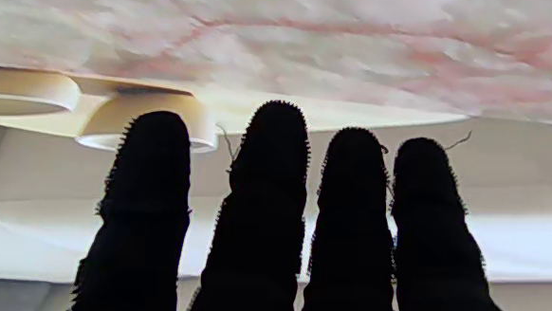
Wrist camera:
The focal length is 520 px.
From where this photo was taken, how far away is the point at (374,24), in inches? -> The depth is 11.8 in.
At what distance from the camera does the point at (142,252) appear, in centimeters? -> The depth is 10.3 cm.
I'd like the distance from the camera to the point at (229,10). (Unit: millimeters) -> About 318 mm.
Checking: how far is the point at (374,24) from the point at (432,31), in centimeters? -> About 3.5 cm apart.
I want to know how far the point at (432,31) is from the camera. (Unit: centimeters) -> Depth: 29.7 cm.
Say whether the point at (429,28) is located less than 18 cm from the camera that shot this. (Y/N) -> N
